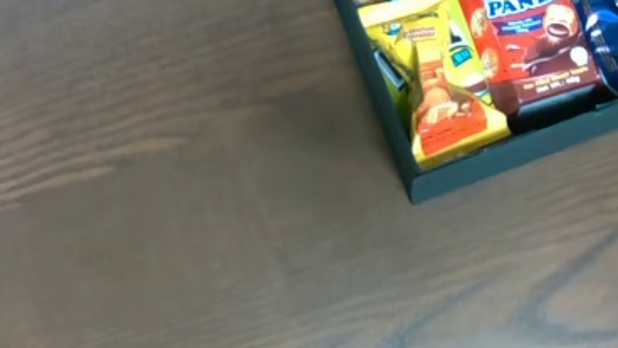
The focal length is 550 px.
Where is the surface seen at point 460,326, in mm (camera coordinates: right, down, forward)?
(107, 108, 368)

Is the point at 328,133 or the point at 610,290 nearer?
the point at 610,290

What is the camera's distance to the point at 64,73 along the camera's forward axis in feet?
1.563

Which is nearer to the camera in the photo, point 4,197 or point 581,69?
point 581,69

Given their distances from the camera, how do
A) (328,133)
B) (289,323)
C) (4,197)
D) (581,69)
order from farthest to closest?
(4,197) → (328,133) → (289,323) → (581,69)

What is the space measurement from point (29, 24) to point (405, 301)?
0.382 meters

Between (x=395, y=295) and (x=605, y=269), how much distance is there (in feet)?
0.496

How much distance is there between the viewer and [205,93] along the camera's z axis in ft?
1.474

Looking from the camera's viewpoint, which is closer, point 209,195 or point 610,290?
point 610,290

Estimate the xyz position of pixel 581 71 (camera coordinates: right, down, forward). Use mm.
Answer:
(183, -69, 350)

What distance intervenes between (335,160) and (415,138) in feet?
0.275

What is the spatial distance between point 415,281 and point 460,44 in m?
0.171

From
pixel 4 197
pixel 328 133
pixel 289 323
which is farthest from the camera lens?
pixel 4 197

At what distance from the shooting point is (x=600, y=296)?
355mm

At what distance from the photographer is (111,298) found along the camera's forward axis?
421mm

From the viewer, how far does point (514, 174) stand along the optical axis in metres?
0.389

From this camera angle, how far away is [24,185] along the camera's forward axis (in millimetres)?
458

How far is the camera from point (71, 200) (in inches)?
17.60

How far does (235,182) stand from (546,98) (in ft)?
0.763

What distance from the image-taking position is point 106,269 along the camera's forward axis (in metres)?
0.428

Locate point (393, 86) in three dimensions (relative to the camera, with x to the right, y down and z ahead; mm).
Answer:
(60, -60, 381)

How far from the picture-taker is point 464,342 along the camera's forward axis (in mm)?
365

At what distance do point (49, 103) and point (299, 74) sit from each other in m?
0.203
